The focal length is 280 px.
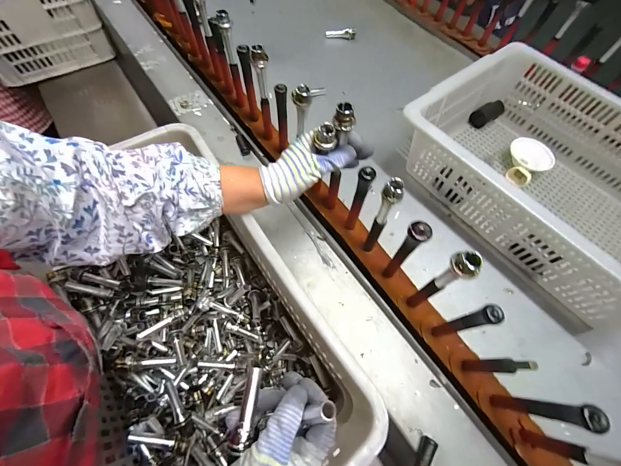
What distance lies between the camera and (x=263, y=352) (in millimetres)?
500

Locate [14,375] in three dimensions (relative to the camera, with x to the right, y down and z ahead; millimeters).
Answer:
(-179, 86, 169)

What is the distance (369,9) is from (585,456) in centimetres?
112.0

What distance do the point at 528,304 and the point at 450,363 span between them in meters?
0.196

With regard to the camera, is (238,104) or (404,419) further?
(238,104)

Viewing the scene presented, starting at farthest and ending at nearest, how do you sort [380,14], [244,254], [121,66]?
1. [121,66]
2. [380,14]
3. [244,254]

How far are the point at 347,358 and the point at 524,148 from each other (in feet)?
1.936

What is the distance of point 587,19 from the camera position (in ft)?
1.982

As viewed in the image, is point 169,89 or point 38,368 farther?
point 169,89

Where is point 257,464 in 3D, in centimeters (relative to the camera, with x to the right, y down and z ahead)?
(-4.0, 17.6, 21.3)

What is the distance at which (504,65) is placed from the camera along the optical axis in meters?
0.582

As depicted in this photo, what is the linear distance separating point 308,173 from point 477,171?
0.906ft

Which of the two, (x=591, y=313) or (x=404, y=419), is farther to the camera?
(x=591, y=313)

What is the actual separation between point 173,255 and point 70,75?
89.8cm

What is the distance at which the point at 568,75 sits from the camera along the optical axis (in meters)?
0.564

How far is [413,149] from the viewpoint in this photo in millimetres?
569

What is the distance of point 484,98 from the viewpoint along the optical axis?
2.169ft

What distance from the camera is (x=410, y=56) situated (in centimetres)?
78.6

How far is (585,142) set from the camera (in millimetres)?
602

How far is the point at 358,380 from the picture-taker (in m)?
0.305

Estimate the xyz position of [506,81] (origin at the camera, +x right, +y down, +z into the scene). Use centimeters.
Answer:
(44.0, -34.0, 62.9)

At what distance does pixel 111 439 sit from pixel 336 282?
0.384 metres

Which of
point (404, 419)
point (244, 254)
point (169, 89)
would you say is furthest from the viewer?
point (169, 89)
